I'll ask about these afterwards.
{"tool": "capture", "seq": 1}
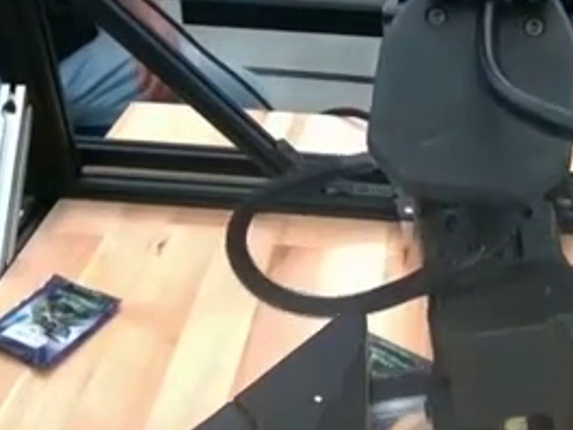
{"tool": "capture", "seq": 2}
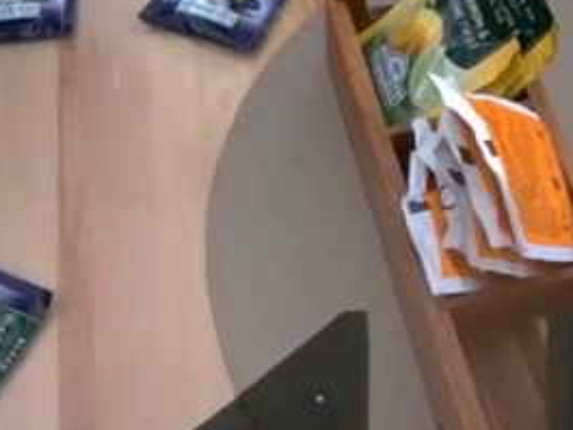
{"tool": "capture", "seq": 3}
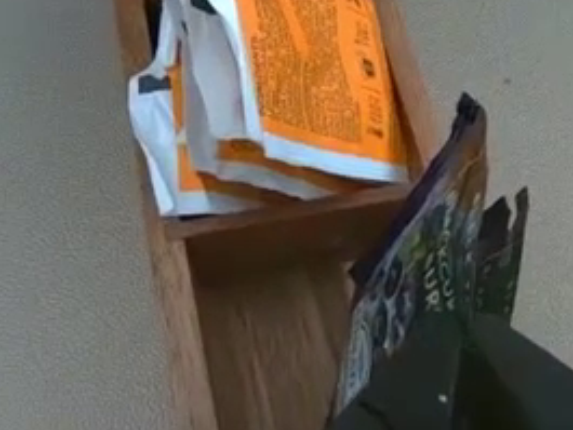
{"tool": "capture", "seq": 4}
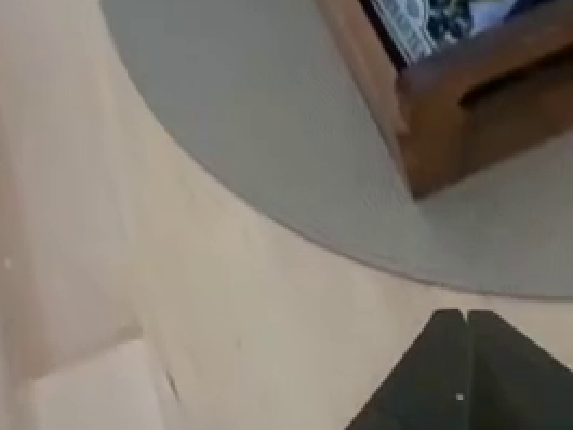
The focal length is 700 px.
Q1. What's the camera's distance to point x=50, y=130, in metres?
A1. That's 0.28 m.

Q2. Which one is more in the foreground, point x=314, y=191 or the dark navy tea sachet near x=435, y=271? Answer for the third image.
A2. Looks like the dark navy tea sachet near x=435, y=271.

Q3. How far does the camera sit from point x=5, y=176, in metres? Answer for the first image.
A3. 0.59 m from the camera.

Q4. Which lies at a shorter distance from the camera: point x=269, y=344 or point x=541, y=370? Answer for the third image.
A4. point x=541, y=370

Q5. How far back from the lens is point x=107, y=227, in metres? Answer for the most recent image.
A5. About 0.25 m from the camera.

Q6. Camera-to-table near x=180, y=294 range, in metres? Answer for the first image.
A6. It's roughly 0.55 m from the lens.

